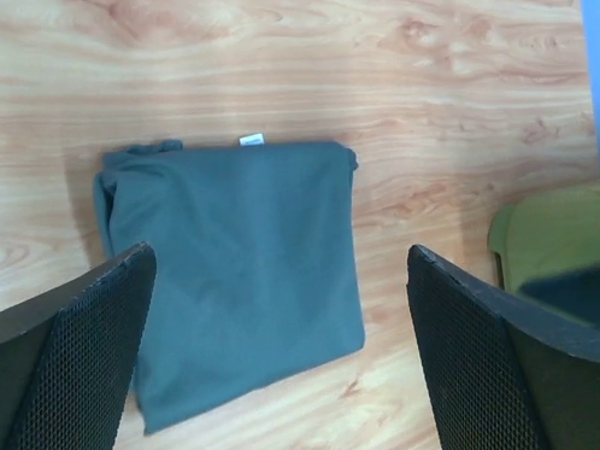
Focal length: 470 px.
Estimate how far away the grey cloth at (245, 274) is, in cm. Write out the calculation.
Actual span ≈ 18.4 cm
Edges: (217, 148), (269, 383)
Span in the image = √((269 - 217)² + (383 - 148)²) = 241 px
Depth = focal length × actual span / span in the image = 470 × 18.4 / 241 = 35.9 cm
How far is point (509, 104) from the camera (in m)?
0.589
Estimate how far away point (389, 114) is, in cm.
48.5
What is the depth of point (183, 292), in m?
0.332
